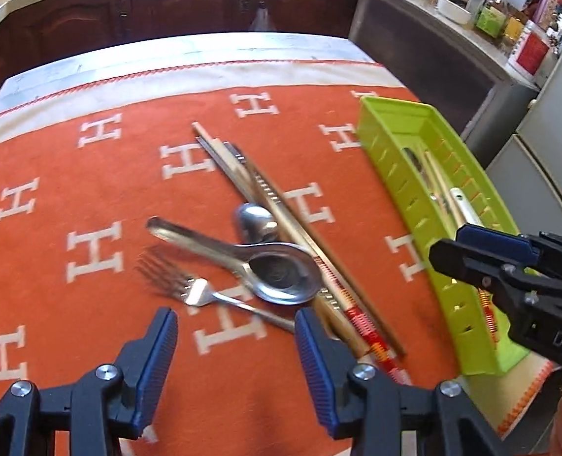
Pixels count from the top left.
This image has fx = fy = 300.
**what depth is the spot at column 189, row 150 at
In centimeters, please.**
26.8

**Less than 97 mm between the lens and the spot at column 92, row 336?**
no

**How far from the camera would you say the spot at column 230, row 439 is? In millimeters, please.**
150

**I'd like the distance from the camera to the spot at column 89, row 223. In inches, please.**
8.1

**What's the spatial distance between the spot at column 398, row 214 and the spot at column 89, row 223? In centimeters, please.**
27.3

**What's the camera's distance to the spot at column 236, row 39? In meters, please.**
0.436

